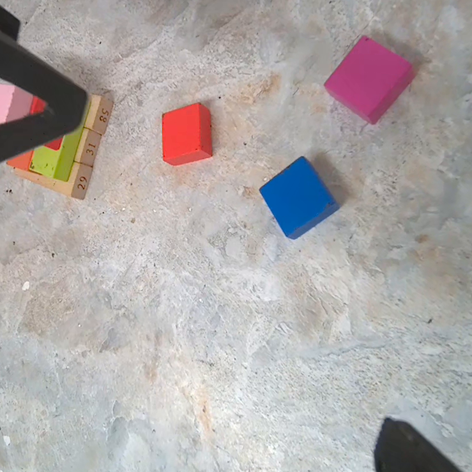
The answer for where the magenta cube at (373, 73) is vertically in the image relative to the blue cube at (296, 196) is up.
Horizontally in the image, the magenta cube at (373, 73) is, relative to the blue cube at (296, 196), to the right.
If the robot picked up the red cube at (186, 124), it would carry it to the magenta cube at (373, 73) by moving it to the right in the frame.
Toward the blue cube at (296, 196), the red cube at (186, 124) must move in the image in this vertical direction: down.
